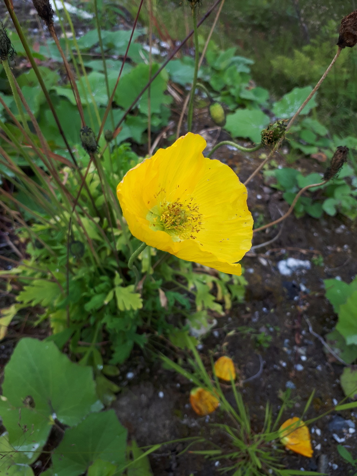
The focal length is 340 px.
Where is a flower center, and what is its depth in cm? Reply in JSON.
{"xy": [176, 219], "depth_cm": 16.1}
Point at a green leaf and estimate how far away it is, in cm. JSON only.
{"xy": [138, 85], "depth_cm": 31.0}
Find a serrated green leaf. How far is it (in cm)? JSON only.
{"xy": [247, 123], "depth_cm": 34.4}
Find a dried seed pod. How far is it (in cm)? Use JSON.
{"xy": [336, 162], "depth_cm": 14.7}
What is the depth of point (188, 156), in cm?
15.3
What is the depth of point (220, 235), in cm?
16.1
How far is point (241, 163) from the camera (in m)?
0.339
